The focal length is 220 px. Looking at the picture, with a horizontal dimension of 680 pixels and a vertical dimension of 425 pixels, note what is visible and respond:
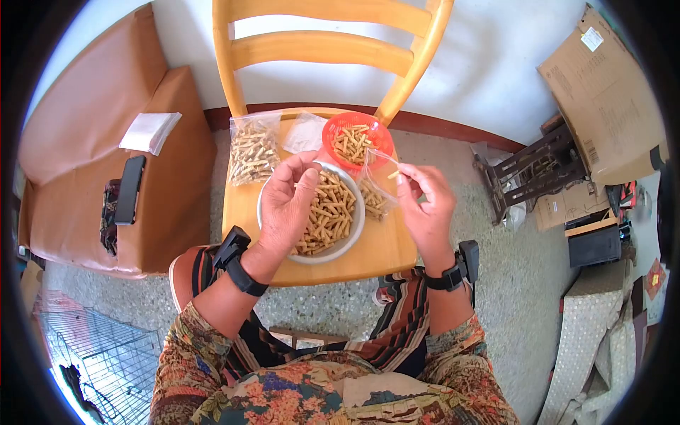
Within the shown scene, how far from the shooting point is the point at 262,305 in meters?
0.74

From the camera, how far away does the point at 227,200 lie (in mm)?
416

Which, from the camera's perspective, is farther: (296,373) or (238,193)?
(238,193)

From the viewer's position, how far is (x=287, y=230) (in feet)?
0.84

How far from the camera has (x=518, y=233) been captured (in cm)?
111.8

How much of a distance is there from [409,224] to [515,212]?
1283 millimetres

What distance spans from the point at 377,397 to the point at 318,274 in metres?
0.26

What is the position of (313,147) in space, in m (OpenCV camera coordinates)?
(-0.070, -0.156, 0.487)

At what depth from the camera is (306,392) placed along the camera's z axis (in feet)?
0.68

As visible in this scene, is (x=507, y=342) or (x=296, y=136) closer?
(x=296, y=136)

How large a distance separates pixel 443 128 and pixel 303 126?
2.925 feet

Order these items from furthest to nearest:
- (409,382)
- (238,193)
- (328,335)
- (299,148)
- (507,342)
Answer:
(507,342), (328,335), (299,148), (238,193), (409,382)

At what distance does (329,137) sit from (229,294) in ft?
1.27

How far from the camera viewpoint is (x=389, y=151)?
0.48 meters

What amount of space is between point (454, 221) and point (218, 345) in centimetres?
108.8

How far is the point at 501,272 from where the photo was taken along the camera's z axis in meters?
1.01

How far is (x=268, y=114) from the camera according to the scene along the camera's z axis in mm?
440

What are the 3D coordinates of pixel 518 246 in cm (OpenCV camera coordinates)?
(116.6, 21.1, 109.7)

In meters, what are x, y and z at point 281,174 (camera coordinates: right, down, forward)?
(-0.079, -0.050, 0.263)

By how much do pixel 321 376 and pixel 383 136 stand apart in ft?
1.68

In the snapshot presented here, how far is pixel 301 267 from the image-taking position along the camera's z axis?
0.41 meters

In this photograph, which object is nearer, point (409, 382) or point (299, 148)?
point (409, 382)

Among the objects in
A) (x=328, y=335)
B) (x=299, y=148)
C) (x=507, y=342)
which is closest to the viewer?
(x=299, y=148)
